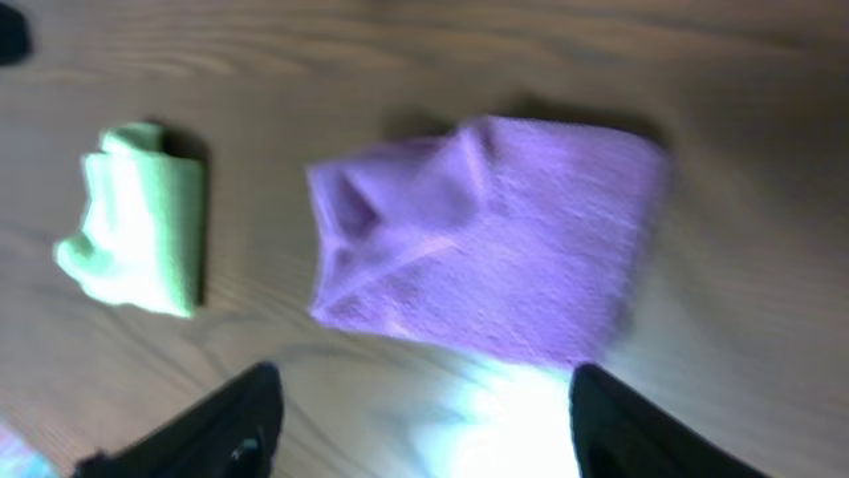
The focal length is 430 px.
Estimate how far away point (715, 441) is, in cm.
18.4
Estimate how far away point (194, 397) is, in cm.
36.4
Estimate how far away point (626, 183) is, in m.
0.18
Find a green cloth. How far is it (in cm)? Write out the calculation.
Pixel: (130, 254)
Edges: (121, 303), (153, 125)
Apparent size = sqrt((153 - 121)^2 + (303 - 125)^2) = 181 px
Real size ≈ 15.8 cm
Depth = focal length * real size / apparent size = 430 * 15.8 / 181 = 37.5 cm
